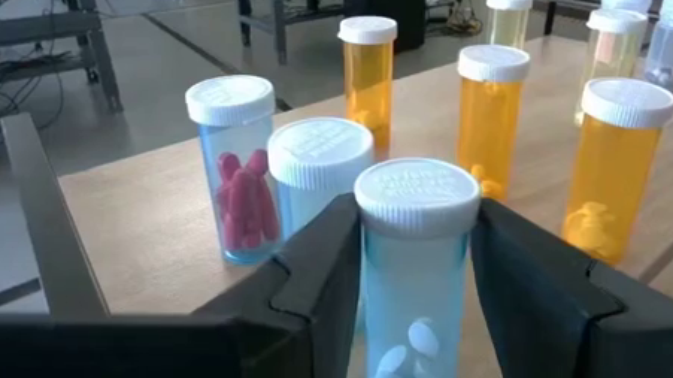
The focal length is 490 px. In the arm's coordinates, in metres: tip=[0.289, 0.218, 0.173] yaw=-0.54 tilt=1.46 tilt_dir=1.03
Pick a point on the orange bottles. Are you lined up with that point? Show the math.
Orange bottles: pixel (493, 120)
Going straight down, the gripper lands at: (423, 221)
Offset right in the image ~ 0.034 m
Offset up in the image ~ 0.082 m
Image right, in the arm's axes = (cos(yaw), sin(yaw)) = (cos(-0.54), sin(-0.54)) = (0.858, -0.514)
Image up, in the arm's axes = (-sin(yaw), cos(yaw)) = (0.514, 0.858)
Move = offset right * image right + offset up * image up = 0.034 * (0.858, -0.514) + 0.082 * (0.514, 0.858) = (0.071, 0.053) m
New position = tip + move = (0.289, 0.218) + (0.071, 0.053) = (0.360, 0.271) m
Length of the move = sqrt(0.071**2 + 0.053**2) = 0.089 m
Lined up (within 0.02 m)? 0.089 >= 0.02, so no
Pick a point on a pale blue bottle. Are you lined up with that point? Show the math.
Pale blue bottle: pixel (418, 256)
Going straight down, the gripper lands at: (423, 221)
Offset right in the image ~ -0.002 m
Offset up in the image ~ -0.015 m
Image right, in the arm's axes = (cos(yaw), sin(yaw)) = (cos(-0.54), sin(-0.54)) = (0.858, -0.514)
Image up, in the arm's axes = (-sin(yaw), cos(yaw)) = (0.514, 0.858)
Move = offset right * image right + offset up * image up = -0.002 * (0.858, -0.514) + (-0.015) * (0.514, 0.858) = (-0.009, -0.012) m
New position = tip + move = (0.289, 0.218) + (-0.009, -0.012) = (0.280, 0.206) m
Length of the move = sqrt((-0.009)**2 + (-0.012)**2) = 0.015 m
Lined up (within 0.02 m)? 0.015 < 0.02, so yes
